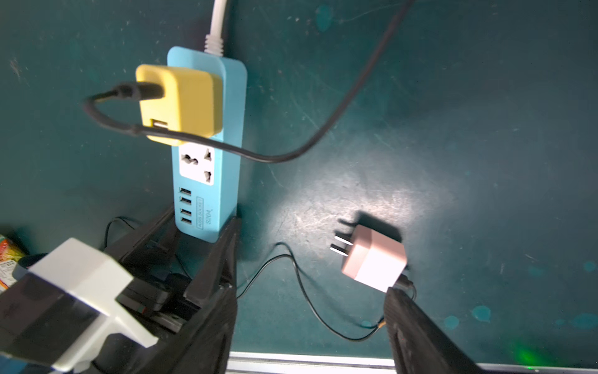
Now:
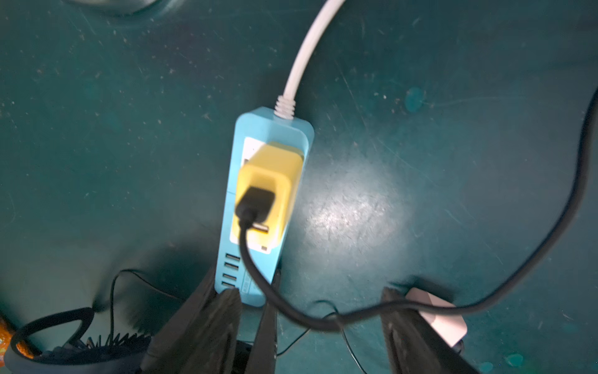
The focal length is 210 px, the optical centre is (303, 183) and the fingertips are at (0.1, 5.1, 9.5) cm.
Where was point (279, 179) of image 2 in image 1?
[165, 75]
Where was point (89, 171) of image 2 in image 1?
[81, 123]
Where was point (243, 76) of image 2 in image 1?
[180, 19]
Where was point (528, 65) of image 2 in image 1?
out of view
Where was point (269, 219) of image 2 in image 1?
[164, 113]
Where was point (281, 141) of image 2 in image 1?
[202, 68]
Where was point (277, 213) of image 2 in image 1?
[171, 108]
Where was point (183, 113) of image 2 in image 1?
[140, 60]
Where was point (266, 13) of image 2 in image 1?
out of view
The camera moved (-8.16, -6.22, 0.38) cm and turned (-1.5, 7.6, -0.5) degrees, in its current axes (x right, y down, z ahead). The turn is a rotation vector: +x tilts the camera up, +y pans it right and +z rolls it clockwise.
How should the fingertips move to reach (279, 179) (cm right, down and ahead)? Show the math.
Same point in image 1: (165, 75)
Lens distortion: small
Without the rotation = (165, 75) rotated by (1.5, -7.6, 0.5) degrees = (120, 54)
Disparity in x = 120 − 279 = -159 px
Pixels from centre = 120 − 303 = -183 px
Depth = (focal length × move right − pixels from centre × move ahead) / disparity = (210 × (-8.16) − (-183) × 0.38) / (-159) = (-1713.6 − (-69.54)) / (-159) = -1644.06 / (-159) = 10.3 cm
Right of the camera = (x − centre x) × depth / focal length = (279 − 303) × 10.3 / 210 = -1.2 cm
Down from the camera = (y − centre y) × depth / focal length = (179 − 183) × 10.3 / 210 = -0.2 cm
Offset = (right, down, depth) − fingertips = (-1.2, -0.2, 10.3) − (0.1, 5.1, 9.5) = (-1.3, -5.3, 0.8) cm
Between the fingers? no
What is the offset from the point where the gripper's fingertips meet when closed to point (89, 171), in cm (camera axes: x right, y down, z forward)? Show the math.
Same point in image 1: (81, 123)
Lens distortion: small
Without the rotation = (81, 123) rotated by (1.5, -7.6, 0.5) degrees = (10, 103)
Disparity in x = 10 − 89 = -79 px
Pixels from centre = 10 − 303 = -293 px
Depth = (focal length × move right − pixels from centre × move ahead) / disparity = (210 × (-8.16) − (-293) × 0.38) / (-79) = (-1713.6 − (-111.34)) / (-79) = -1602.26 / (-79) = 20.3 cm
Right of the camera ≈ -20.8 cm
Down from the camera ≈ -1.0 cm
Offset = (right, down, depth) − fingertips = (-20.8, -1.0, 20.3) − (0.1, 5.1, 9.5) = (-20.9, -6.1, 10.8) cm
Between the fingers? no
